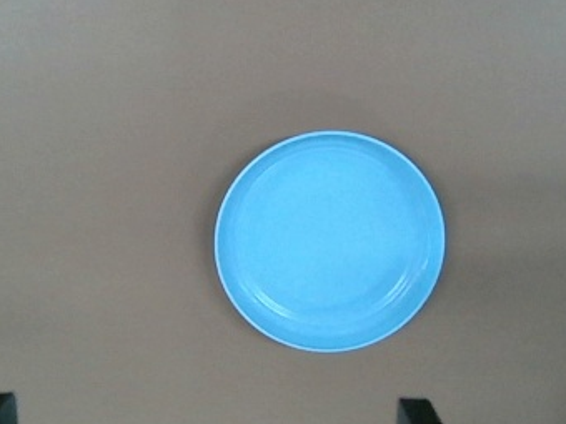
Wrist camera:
From the viewpoint of this shot, is pixel 300,12 under 26 cm away?
(A) No
(B) Yes
-> A
Based on this photo, what's the distance between pixel 89,117 and pixel 318,15?
(A) 10.8 cm
(B) 21.4 cm
-> B
I need the actual distance from pixel 300,12 to pixel 42,193, not the on-screen one.
(A) 15.4 cm
(B) 27.4 cm
-> B
Depth reading at pixel 42,193?
(A) 56.1 cm
(B) 117.0 cm
-> A
In the actual world, pixel 426,12 is how far from pixel 130,296?
(A) 18.9 cm
(B) 36.0 cm
(C) 9.9 cm
-> B
Need depth of pixel 130,296 from the camera.
(A) 58.7 cm
(B) 29.2 cm
(C) 117.9 cm
-> A
